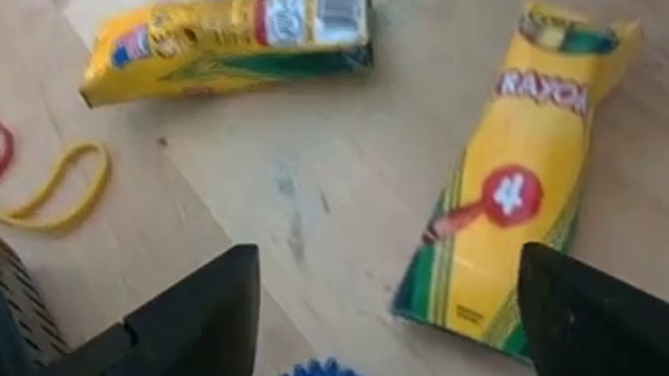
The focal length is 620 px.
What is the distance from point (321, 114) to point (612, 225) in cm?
9.2

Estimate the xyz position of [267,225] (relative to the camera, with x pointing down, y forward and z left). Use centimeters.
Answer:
(1.1, 18.7, 2.0)

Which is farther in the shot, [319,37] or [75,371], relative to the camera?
[319,37]

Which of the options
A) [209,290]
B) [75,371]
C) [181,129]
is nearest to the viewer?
[75,371]

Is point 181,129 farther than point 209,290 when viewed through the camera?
Yes

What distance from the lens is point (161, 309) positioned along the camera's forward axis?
0.257 feet

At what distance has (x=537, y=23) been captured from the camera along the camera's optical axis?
16.2 cm

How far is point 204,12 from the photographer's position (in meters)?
0.19

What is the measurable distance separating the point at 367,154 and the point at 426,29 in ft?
0.16

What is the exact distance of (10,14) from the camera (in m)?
0.26

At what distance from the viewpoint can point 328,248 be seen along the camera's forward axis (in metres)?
0.18

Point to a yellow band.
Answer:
(58,188)

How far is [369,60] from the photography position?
0.19m

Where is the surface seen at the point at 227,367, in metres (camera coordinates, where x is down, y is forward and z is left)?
(0.024, 0.085, 0.015)

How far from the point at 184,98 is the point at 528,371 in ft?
0.46

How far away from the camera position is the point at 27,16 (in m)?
0.26

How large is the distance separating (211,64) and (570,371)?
14.7 centimetres

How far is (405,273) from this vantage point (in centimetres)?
15.5
